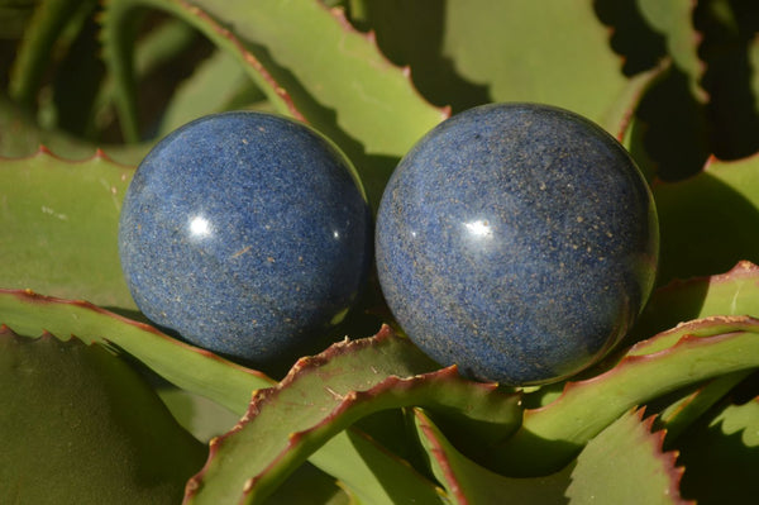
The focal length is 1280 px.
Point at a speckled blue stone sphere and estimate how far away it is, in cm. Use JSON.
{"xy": [518, 243], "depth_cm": 29.1}
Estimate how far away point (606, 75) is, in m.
0.363
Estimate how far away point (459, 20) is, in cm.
37.6
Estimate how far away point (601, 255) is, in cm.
29.3
